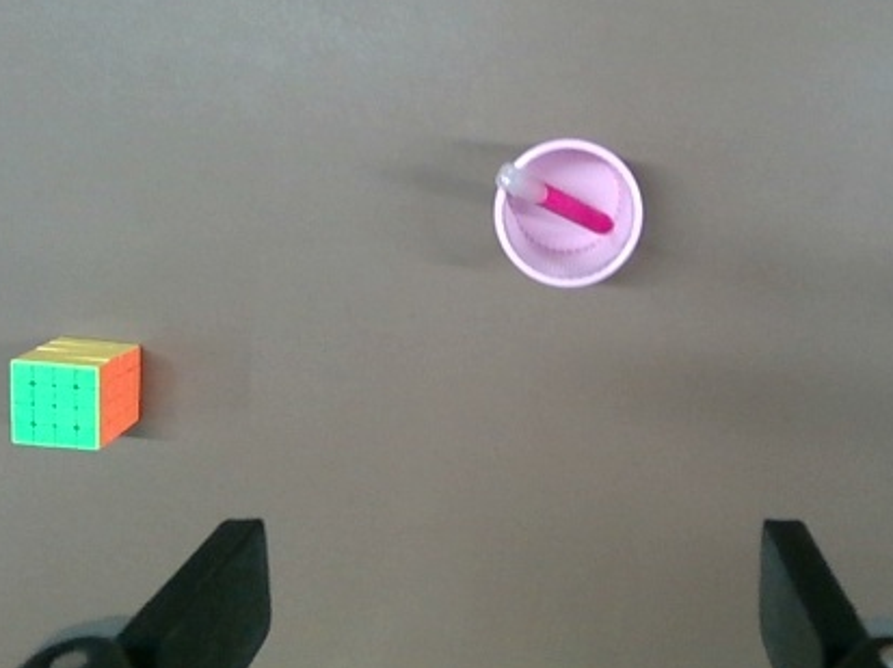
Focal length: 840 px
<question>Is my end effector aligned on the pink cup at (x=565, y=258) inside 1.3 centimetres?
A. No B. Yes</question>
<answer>A</answer>
